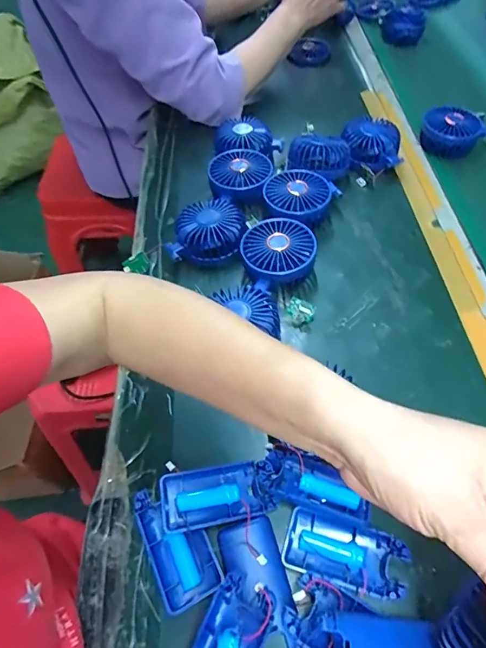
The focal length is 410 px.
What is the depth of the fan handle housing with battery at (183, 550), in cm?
33.1
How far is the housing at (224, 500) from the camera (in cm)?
34.0
